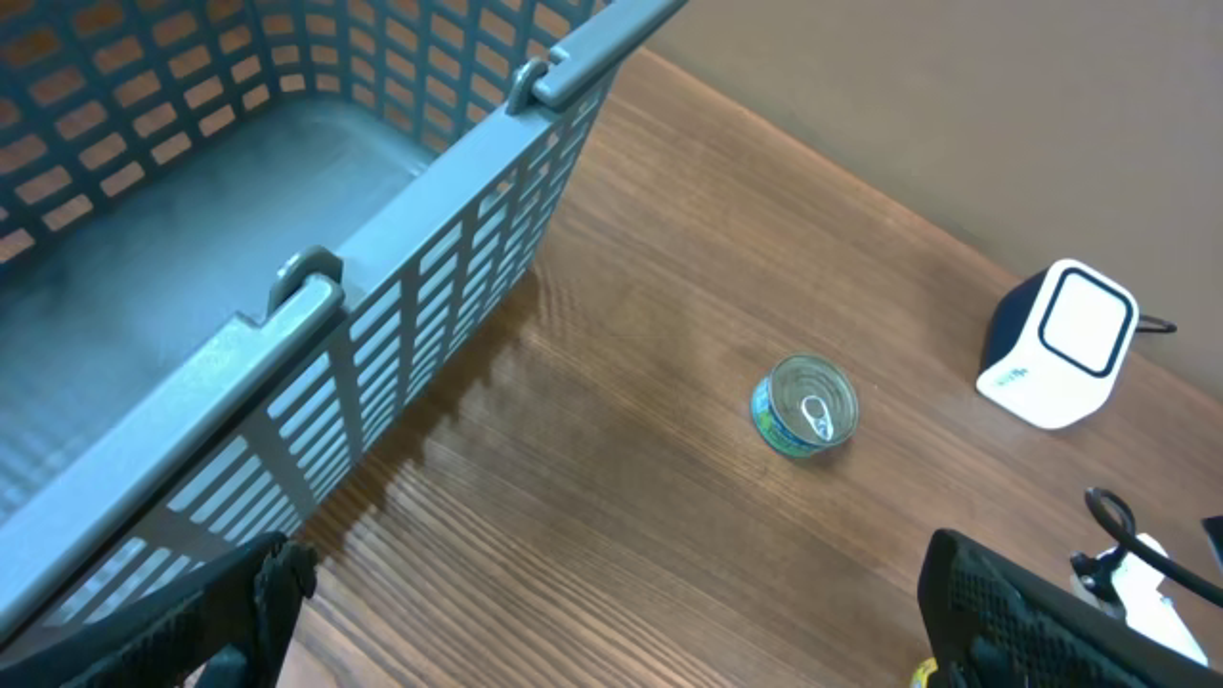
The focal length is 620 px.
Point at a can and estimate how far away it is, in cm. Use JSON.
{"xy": [805, 398], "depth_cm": 47.2}
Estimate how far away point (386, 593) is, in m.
0.368
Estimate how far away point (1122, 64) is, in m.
0.495
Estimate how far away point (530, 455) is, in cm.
42.9
